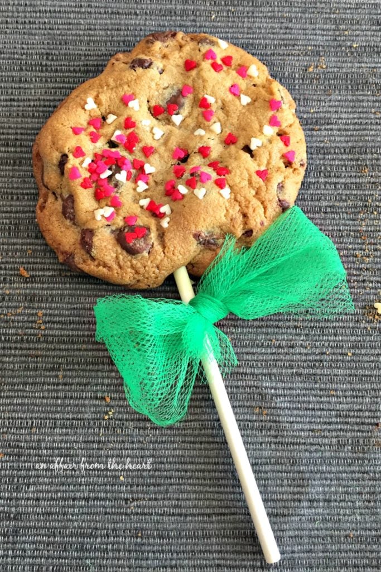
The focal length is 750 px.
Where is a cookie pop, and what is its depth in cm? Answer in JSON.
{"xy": [185, 208], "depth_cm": 23.8}
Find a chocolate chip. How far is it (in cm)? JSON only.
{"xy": [136, 242], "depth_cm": 23.7}
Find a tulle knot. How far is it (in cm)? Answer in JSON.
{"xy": [209, 307], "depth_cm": 23.8}
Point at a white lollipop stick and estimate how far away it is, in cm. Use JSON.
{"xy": [233, 437], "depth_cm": 23.8}
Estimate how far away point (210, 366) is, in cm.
23.9
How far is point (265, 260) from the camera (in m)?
0.24
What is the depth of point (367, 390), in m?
0.25
